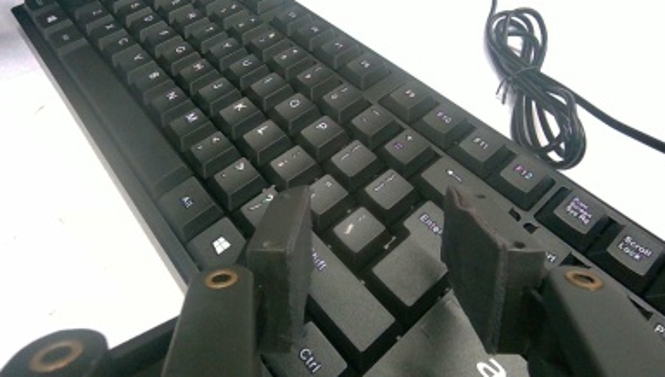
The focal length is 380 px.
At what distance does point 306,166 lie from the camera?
0.14 m

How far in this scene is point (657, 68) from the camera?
201 millimetres

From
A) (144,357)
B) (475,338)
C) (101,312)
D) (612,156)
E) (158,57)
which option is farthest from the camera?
(158,57)

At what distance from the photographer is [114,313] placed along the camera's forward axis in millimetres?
135

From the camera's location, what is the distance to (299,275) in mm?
81

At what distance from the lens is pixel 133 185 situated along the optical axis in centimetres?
15.0

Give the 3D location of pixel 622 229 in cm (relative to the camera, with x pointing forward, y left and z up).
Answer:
(11.9, -9.5, -1.3)

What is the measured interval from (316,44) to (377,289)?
0.13 m

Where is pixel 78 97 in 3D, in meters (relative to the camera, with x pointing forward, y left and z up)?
(0.183, 0.121, 0.043)

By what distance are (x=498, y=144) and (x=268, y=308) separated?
110mm

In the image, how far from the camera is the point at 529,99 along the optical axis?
0.18 m

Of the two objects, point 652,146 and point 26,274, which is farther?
point 26,274

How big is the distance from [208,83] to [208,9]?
0.209ft

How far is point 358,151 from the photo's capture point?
0.474ft

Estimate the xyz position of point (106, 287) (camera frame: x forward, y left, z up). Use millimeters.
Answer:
(141, 84, -37)

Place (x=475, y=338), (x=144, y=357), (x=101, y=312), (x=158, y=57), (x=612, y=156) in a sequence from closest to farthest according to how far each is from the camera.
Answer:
(x=144, y=357), (x=475, y=338), (x=101, y=312), (x=612, y=156), (x=158, y=57)

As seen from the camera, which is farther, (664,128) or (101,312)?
(664,128)

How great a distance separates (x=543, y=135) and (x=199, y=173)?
15.2 centimetres

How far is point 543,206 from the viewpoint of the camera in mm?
130

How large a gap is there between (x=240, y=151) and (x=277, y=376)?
3.46 inches

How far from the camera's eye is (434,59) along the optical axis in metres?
0.21
